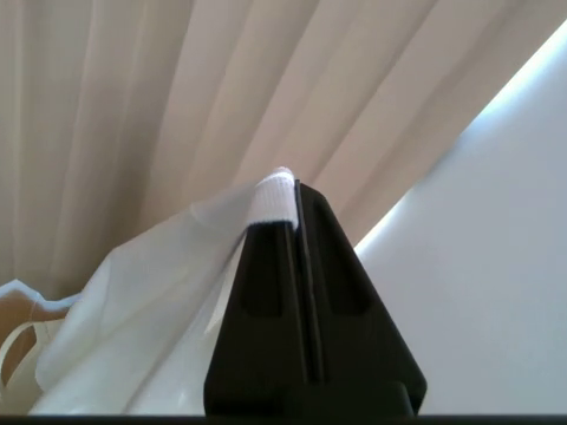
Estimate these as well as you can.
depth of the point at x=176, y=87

around 66.7 centimeters

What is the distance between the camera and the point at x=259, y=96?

around 68.6 centimeters

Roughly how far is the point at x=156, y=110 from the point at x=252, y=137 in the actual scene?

around 18.5 centimeters

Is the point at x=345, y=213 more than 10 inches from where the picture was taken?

yep

